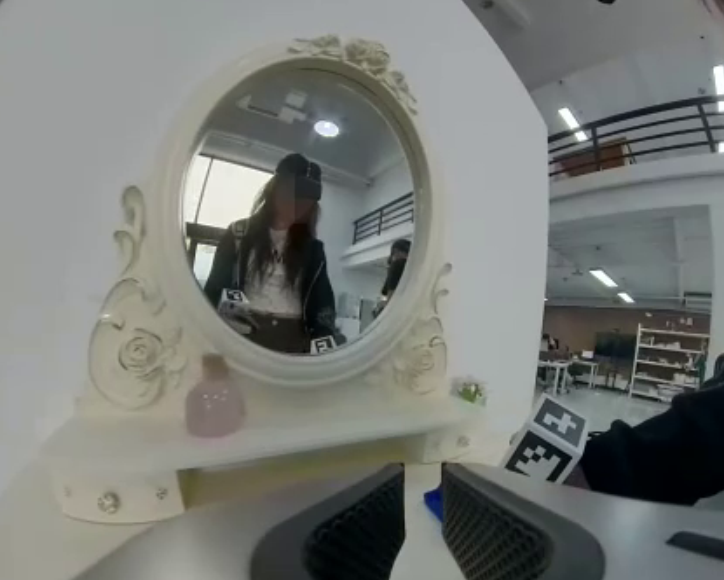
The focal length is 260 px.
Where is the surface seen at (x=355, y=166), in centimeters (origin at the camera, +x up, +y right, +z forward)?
(25.7, -2.1, 54.6)

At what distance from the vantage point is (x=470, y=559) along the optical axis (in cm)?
6.2

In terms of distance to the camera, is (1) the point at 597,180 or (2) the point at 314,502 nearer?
(2) the point at 314,502

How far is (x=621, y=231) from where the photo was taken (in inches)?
86.93

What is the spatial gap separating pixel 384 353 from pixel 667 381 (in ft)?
21.098

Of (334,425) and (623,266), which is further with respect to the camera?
(623,266)

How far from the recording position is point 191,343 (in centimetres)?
36.5

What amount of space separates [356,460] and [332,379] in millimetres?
159

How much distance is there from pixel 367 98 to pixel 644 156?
11.838 ft

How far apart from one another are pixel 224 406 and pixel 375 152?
555 millimetres

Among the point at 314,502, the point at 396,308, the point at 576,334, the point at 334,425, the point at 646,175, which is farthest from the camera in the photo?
the point at 576,334

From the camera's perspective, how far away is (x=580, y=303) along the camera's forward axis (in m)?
4.330

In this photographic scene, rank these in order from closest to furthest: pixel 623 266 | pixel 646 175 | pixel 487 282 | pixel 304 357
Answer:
1. pixel 304 357
2. pixel 487 282
3. pixel 646 175
4. pixel 623 266

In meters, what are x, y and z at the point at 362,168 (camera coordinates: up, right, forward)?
(0.257, -0.007, 0.553)

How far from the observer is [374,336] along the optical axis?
51.2 cm

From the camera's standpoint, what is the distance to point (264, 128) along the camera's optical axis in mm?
456

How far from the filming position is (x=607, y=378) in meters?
3.810

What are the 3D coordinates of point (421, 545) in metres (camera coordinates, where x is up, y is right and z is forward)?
(-0.301, 0.053, 0.219)

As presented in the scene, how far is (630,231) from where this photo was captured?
2.119 meters

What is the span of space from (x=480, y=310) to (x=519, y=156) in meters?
0.624

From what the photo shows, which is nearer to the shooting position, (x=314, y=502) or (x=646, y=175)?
(x=314, y=502)

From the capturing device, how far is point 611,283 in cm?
343.9

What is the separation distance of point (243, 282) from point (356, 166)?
1.052ft
